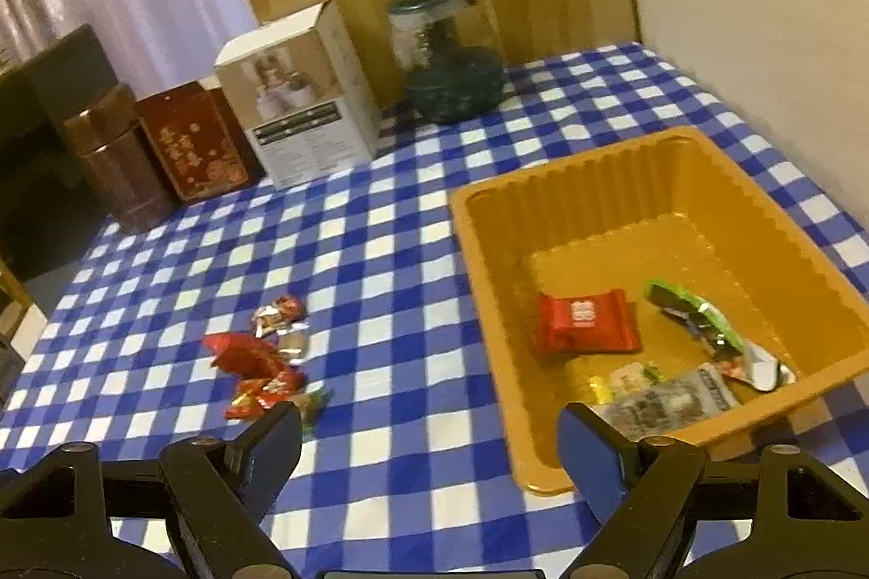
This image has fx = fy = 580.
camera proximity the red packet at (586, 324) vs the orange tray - the red packet
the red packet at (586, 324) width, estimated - 3.8 cm
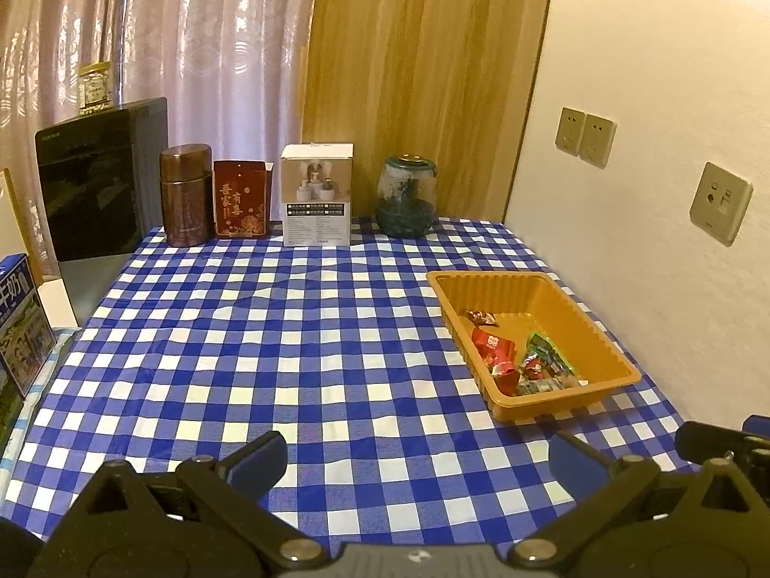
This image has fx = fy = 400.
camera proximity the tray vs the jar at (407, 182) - the tray
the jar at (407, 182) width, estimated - 12.1 cm
